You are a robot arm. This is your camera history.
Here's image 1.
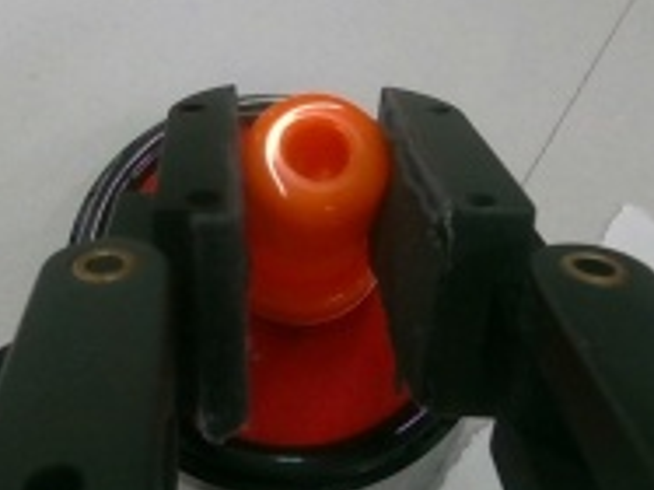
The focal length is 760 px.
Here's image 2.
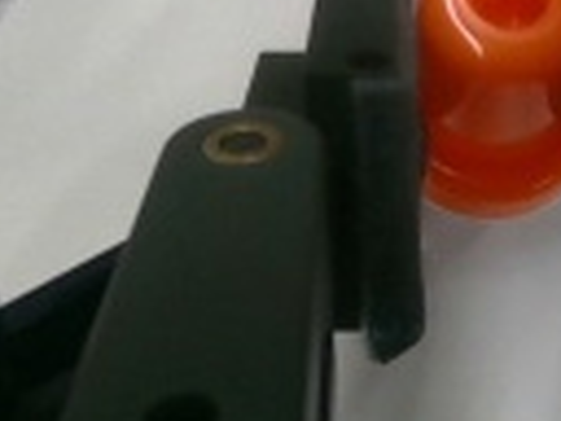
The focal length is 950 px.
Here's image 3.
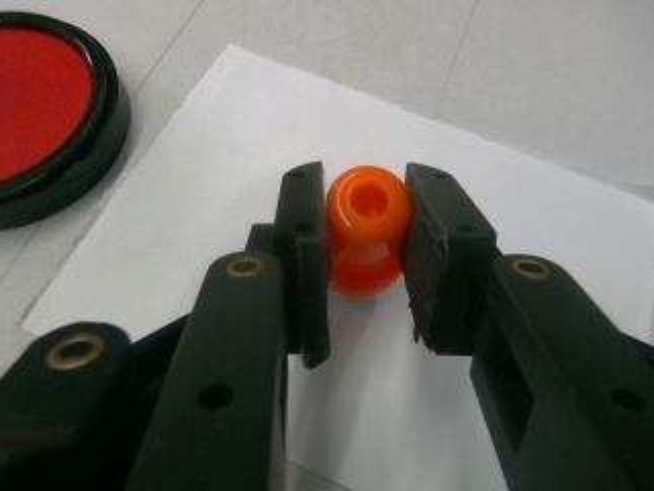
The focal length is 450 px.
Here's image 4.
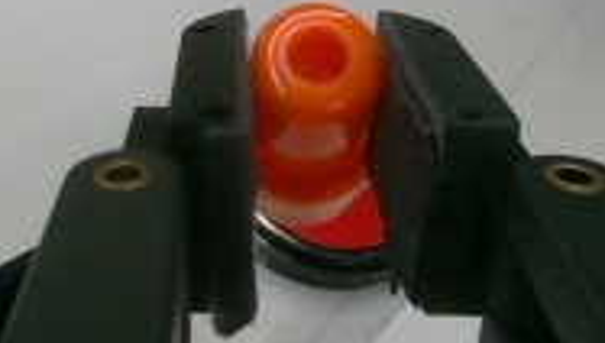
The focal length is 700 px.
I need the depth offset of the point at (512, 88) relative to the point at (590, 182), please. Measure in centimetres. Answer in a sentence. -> The depth of the point at (512, 88) exceeds that of the point at (590, 182) by 18.3 cm.
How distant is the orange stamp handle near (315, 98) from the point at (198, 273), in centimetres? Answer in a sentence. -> A straight line from the point at (198, 273) to the orange stamp handle near (315, 98) would be 3.1 cm long.
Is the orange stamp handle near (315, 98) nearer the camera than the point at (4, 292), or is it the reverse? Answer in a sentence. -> Measured from the camera, the closer of the orange stamp handle near (315, 98) and the point at (4, 292) is the point at (4, 292).
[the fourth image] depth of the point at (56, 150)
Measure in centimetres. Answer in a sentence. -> The point at (56, 150) has a depth from the camera of 20.8 cm.
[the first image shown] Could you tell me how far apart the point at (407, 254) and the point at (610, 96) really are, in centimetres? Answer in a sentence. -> distance from the point at (407, 254) to the point at (610, 96) is roughly 9.3 cm
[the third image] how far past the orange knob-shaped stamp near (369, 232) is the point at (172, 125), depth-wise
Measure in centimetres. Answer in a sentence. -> Relative to the camera, the point at (172, 125) is deeper than the orange knob-shaped stamp near (369, 232) by 3.7 cm.
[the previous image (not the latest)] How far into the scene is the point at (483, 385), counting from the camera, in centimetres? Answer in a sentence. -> The point at (483, 385) appears at a camera distance of 8.0 cm.
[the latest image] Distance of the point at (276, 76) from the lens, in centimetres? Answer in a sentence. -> The z-distance from the camera to the point at (276, 76) is 10.1 cm.
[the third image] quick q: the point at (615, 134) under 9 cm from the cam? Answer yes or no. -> no
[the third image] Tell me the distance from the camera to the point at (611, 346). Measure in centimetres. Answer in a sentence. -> The distance between the lens and the point at (611, 346) is 5.9 cm.
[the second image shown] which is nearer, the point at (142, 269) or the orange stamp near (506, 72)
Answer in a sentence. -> From the camera's viewpoint, the closer of the point at (142, 269) and the orange stamp near (506, 72) is the point at (142, 269).
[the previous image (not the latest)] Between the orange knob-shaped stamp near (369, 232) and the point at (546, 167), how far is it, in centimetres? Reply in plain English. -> Straight-line distance, the point at (546, 167) to the orange knob-shaped stamp near (369, 232): 7.1 cm.
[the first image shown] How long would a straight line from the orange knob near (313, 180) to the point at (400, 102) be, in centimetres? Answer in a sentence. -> The estimated distance from the point at (400, 102) to the orange knob near (313, 180) is 1.7 cm.
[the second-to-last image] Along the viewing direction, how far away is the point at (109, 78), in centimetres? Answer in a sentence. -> Seen from the camera, the point at (109, 78) lies at a depth of 12.9 cm.
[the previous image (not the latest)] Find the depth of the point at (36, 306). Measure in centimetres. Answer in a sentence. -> The distance between the lens and the point at (36, 306) is 11.4 cm.
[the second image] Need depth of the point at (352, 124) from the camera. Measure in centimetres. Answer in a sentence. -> Seen from the camera, the point at (352, 124) lies at a depth of 7.9 cm.
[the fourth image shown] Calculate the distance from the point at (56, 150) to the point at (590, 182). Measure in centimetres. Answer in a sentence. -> The distance separating the point at (56, 150) and the point at (590, 182) is roughly 16.7 cm.
